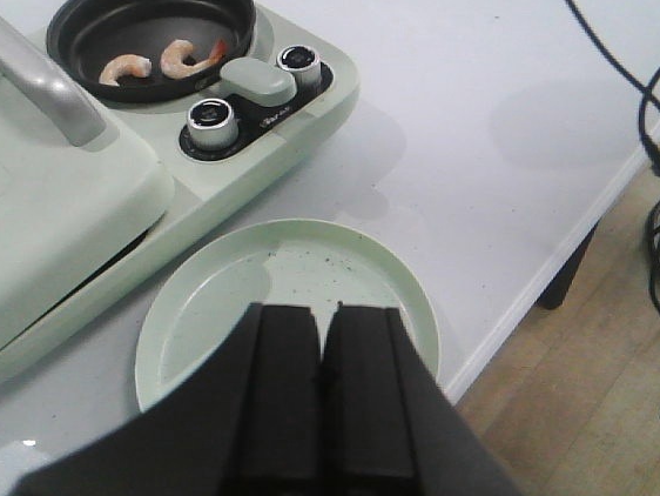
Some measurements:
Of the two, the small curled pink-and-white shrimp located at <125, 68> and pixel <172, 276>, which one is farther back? the small curled pink-and-white shrimp located at <125, 68>
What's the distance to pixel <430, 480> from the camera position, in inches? 2.8 inches
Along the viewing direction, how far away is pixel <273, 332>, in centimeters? 10.4 centimeters
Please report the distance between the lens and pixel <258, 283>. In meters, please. 0.398 meters
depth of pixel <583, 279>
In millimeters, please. 1295 millimeters
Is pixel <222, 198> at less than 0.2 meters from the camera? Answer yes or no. no
